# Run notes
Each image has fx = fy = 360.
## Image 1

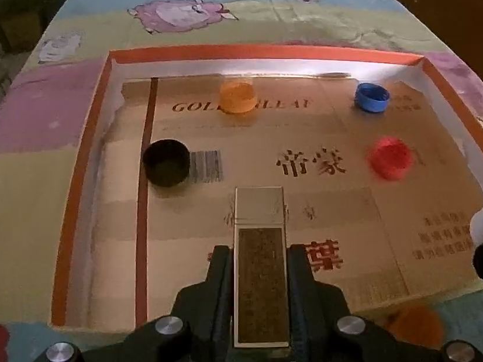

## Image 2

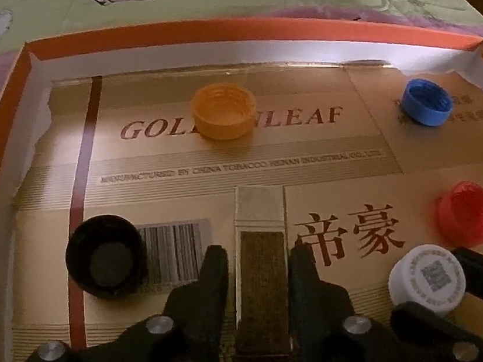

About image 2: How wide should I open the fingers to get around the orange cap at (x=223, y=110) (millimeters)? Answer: 30 mm
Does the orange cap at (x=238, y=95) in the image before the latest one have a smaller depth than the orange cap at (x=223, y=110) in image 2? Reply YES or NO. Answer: NO
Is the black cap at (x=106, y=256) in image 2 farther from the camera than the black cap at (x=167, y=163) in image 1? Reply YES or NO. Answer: NO
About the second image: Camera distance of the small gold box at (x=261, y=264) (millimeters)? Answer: 113 mm
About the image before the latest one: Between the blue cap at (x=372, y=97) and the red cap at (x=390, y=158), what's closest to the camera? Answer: the red cap
